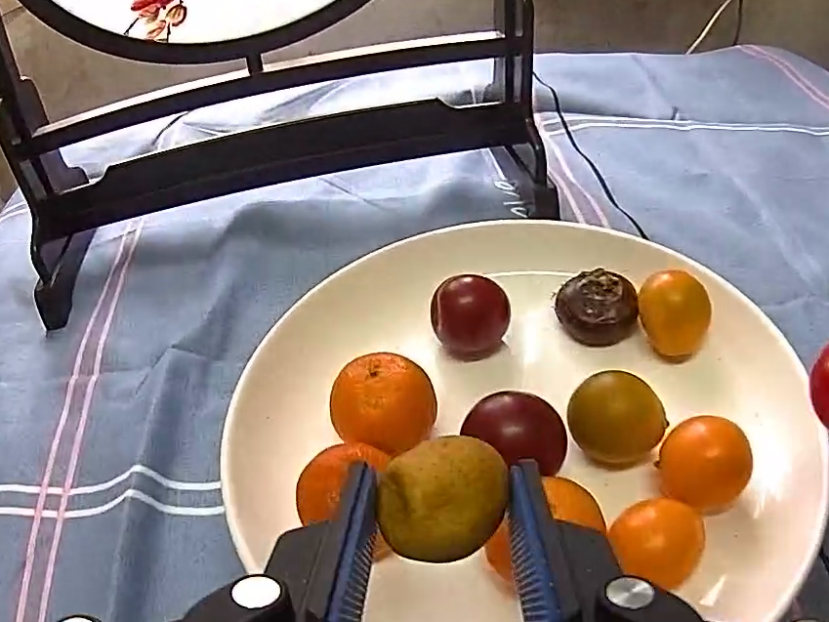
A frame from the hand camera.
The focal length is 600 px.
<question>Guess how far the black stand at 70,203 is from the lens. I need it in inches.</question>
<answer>approx. 14.4 in</answer>
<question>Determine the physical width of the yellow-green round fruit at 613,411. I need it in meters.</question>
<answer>approx. 0.037 m</answer>
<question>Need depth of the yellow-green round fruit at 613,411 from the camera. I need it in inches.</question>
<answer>approx. 9.0 in</answer>
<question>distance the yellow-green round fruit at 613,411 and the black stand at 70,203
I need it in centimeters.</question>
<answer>approx. 38.0 cm</answer>
